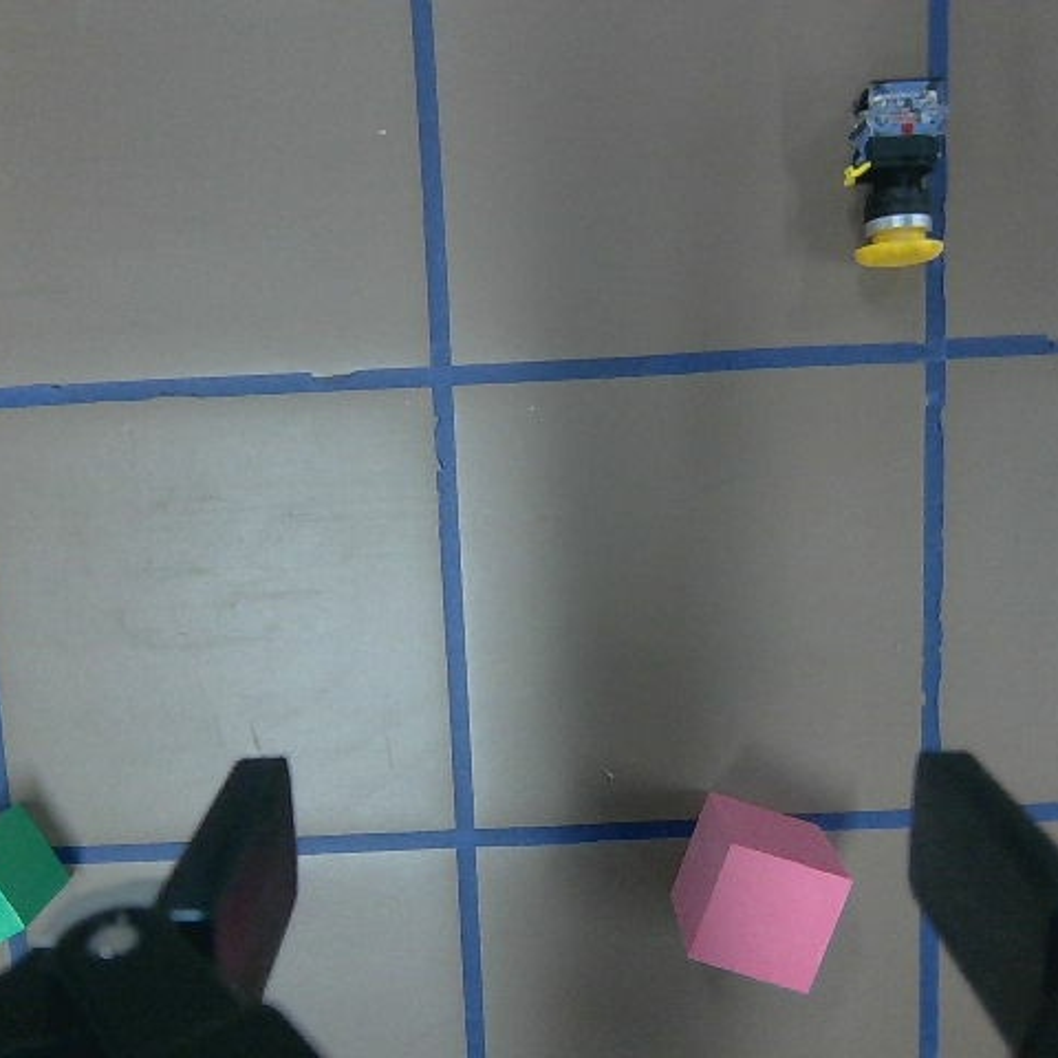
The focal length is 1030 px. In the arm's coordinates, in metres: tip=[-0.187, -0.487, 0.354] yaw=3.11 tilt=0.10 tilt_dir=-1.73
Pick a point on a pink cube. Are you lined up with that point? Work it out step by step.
Pink cube: at (761, 887)
Spot straight below the gripper: (557, 527)
Error right in the image ≈ 0.090 m
Error up in the image ≈ -0.158 m
Image right, in the arm's axes = (cos(yaw), sin(yaw)) = (cos(3.11), sin(3.11)) = (-1.000, 0.032)
Image up, in the arm's axes = (-sin(yaw), cos(yaw)) = (-0.032, -1.000)
Move = error right × image right + error up × image up = 0.090 × (-1.000, 0.032) + (-0.158) × (-0.032, -1.000) = (-0.085, 0.161) m
Target = tip + move = (-0.187, -0.487) + (-0.085, 0.161) = (-0.272, -0.326) m
Distance to move = √((-0.085)² + 0.161²) = 0.182 m
Lined up (within 0.02 m)? 0.182 ≥ 0.02, so no
